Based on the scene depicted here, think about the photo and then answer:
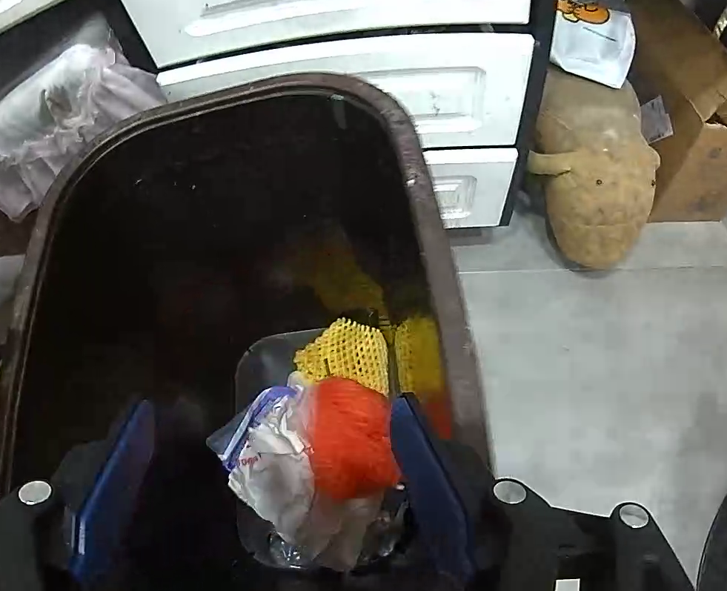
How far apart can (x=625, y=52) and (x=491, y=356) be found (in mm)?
547

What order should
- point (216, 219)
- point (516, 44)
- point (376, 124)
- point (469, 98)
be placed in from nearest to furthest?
point (376, 124), point (216, 219), point (516, 44), point (469, 98)

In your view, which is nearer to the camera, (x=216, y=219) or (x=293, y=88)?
(x=293, y=88)

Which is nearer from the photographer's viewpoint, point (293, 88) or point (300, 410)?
point (293, 88)

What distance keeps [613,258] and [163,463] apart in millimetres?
720

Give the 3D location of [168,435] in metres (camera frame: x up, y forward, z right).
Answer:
(-0.108, 0.313, -0.145)

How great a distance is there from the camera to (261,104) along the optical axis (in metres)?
0.239

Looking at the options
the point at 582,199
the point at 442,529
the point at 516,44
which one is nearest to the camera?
the point at 442,529

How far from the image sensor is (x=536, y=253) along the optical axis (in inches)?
30.59

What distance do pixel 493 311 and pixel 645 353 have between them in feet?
0.968

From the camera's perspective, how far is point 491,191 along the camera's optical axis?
0.649 m

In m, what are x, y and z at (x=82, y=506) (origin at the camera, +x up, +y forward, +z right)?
(-0.040, 0.066, -0.050)

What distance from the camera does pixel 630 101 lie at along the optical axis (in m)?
0.620

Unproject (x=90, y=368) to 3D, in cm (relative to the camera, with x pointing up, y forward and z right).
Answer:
(-4.4, 23.0, -15.7)

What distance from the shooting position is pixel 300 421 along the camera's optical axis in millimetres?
311

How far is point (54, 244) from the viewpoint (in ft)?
0.682

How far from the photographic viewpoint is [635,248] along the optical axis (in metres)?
0.767

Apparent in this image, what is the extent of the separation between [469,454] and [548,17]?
50.7 cm

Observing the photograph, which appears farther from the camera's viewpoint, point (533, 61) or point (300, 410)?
point (533, 61)

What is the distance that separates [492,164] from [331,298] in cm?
32.2

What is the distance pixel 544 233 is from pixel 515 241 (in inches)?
2.47

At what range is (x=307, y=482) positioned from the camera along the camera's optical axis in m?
0.291

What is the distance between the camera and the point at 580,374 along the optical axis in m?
0.679
